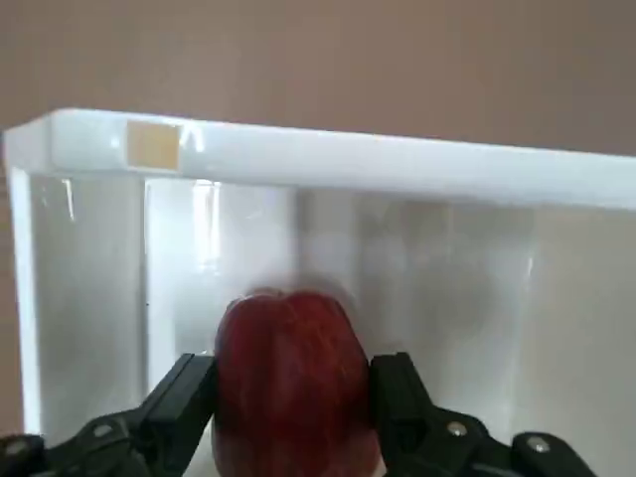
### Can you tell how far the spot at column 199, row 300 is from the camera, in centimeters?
19 centimeters

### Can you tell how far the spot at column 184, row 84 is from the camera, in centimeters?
17 centimeters

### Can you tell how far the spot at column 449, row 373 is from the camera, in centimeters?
21 centimeters

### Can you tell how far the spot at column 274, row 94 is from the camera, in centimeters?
18 centimeters

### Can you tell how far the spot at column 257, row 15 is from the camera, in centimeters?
17 centimeters

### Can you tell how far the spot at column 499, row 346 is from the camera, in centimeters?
21 centimeters

